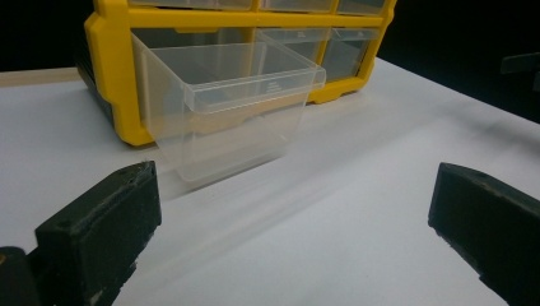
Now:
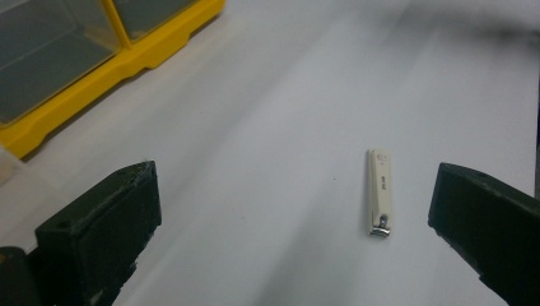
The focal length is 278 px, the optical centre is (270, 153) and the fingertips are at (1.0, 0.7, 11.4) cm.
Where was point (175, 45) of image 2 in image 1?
[332, 96]
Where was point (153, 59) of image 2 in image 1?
[320, 98]
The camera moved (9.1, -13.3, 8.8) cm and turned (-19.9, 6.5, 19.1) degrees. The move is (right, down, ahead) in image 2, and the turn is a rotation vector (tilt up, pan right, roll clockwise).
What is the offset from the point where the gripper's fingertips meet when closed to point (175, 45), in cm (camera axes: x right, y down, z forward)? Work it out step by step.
Same point in image 1: (332, 96)
Lens distortion: small
With the camera's turn undone = (332, 96) rotated by (19.9, -6.5, -19.1) degrees = (264, -29)
Disparity in x = 264 − 175 = 89 px
Pixels from centre = 264 − 270 = -6 px
Depth = (focal length × move right − pixels from centre × move ahead) / disparity = (278 × 9.1 − (-6) × 8.8) / 89 = (2529.8 − (-52.8)) / 89 = 2582.6 / 89 = 29.0 cm
Right of the camera ≈ -10.0 cm
Down from the camera ≈ -11.4 cm
From the fingertips = (right, down, depth) − fingertips = (-10.0, -11.4, 29.0) − (1.0, 0.7, 11.4) = (-11.0, -12.1, 17.6) cm
Would the fingertips close on that exact spot? no
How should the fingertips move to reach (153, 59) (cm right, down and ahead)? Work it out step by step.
Same point in image 1: (320, 98)
Lens distortion: small
With the camera's turn undone = (320, 98) rotated by (19.9, -6.5, -19.1) degrees = (252, -22)
Disparity in x = 252 − 153 = 99 px
Pixels from centre = 252 − 270 = -18 px
Depth = (focal length × move right − pixels from centre × move ahead) / disparity = (278 × 9.1 − (-18) × 8.8) / 99 = (2529.8 − (-158.4)) / 99 = 2688.2 / 99 = 27.2 cm
Right of the camera = (x − centre x) × depth / focal length = (153 − 270) × 27.2 / 278 = -11.4 cm
Down from the camera = (y − centre y) × depth / focal length = (59 − 153) × 27.2 / 278 = -9.2 cm
From the fingertips = (right, down, depth) − fingertips = (-11.4, -9.2, 27.2) − (1.0, 0.7, 11.4) = (-12.4, -9.9, 15.8) cm
Would the fingertips close on that exact spot? no
